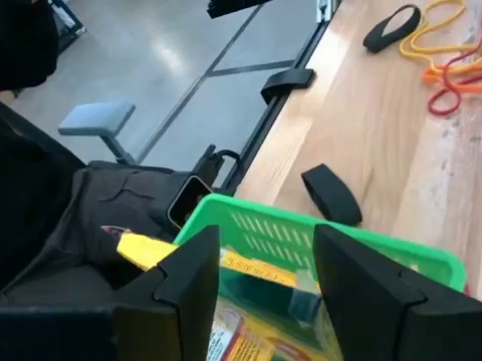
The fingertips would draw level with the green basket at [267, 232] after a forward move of 3.1 in.
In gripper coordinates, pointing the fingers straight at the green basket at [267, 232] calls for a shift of 0.4 in right and 1.7 in down.
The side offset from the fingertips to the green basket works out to 0.4 in right.
